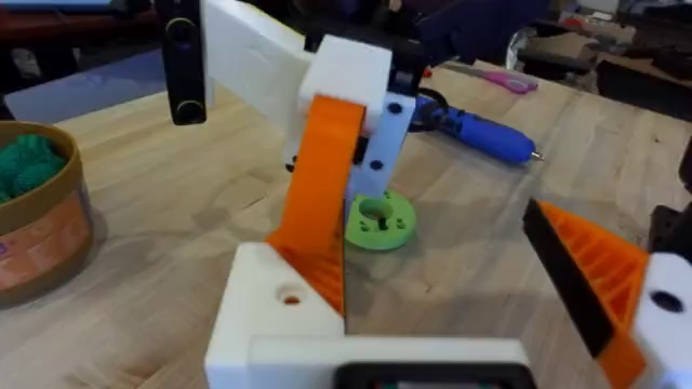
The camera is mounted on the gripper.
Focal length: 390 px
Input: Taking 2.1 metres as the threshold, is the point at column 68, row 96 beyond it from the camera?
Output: no
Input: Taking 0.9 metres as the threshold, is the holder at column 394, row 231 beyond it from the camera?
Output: no
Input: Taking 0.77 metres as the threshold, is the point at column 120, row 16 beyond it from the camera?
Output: yes
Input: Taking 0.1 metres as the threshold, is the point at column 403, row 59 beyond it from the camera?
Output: yes
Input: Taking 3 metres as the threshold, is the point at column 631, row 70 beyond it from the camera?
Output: no
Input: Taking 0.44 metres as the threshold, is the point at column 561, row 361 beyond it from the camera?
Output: no
